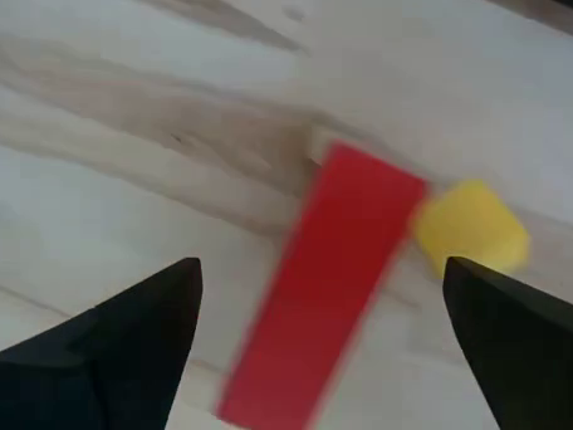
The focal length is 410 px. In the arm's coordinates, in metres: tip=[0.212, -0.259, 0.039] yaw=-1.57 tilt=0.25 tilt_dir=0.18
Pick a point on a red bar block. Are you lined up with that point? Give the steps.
Red bar block: at (319, 291)
Spot straight below the gripper: (322, 270)
Error right in the image: about -0.001 m
Error up in the image: about -0.006 m
Image right, in the arm's axes = (cos(yaw), sin(yaw)) = (cos(-1.57), sin(-1.57)) = (0.001, -1.000)
Image up, in the arm's axes = (-sin(yaw), cos(yaw)) = (1.000, 0.001)
Move = error right * image right + error up * image up = -0.001 * (0.001, -1.000) + (-0.006) * (1.000, 0.001) = (-0.006, 0.001) m
Goal = tip + move = (0.212, -0.259) + (-0.006, 0.001) = (0.206, -0.258) m
Length of the move = sqrt((-0.006)^2 + 0.001^2) = 0.006 m
Lined up (within 0.02 m)? 0.006 < 0.02, so yes
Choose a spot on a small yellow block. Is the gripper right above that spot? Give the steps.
Small yellow block: at (470, 229)
Spot straight below the gripper: (322, 270)
Error right in the image: about 0.055 m
Error up in the image: about 0.005 m
Image right, in the arm's axes = (cos(yaw), sin(yaw)) = (cos(-1.57), sin(-1.57)) = (0.001, -1.000)
Image up, in the arm's axes = (-sin(yaw), cos(yaw)) = (1.000, 0.001)
Move = error right * image right + error up * image up = 0.055 * (0.001, -1.000) + 0.005 * (1.000, 0.001) = (0.005, -0.055) m
Goal = tip + move = (0.212, -0.259) + (0.005, -0.055) = (0.217, -0.314) m
Length of the move = sqrt(0.005^2 + (-0.055)^2) = 0.055 m
Lined up (within 0.02 m)? 0.055 >= 0.02, so no
